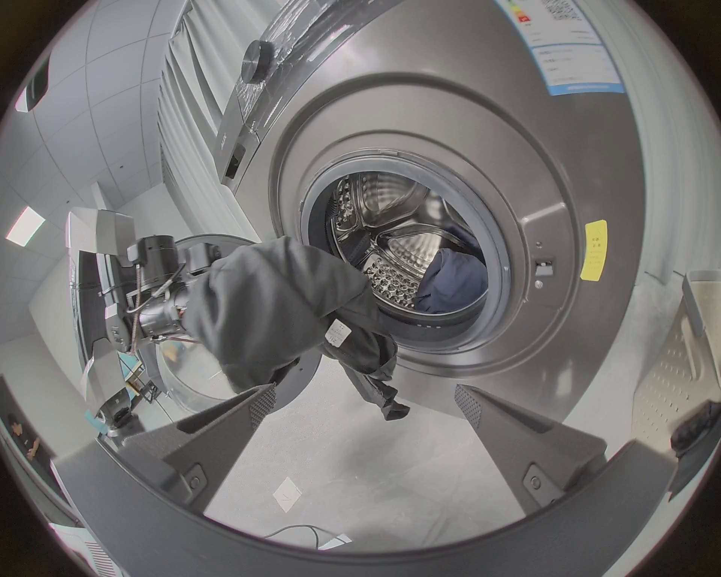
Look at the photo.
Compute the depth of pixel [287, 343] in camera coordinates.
Measured from the camera, pixel [287, 343] is 0.149 m away.
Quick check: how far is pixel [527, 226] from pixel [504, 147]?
The distance of pixel [527, 226] from pixel [504, 147] is about 0.069 m.
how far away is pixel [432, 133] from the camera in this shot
The distance between the camera and pixel [432, 133] comes out to 0.132 m.
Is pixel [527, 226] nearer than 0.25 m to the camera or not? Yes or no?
yes
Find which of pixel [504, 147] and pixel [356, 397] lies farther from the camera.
Of pixel [504, 147] and pixel [356, 397], the one farther from the camera is pixel [356, 397].
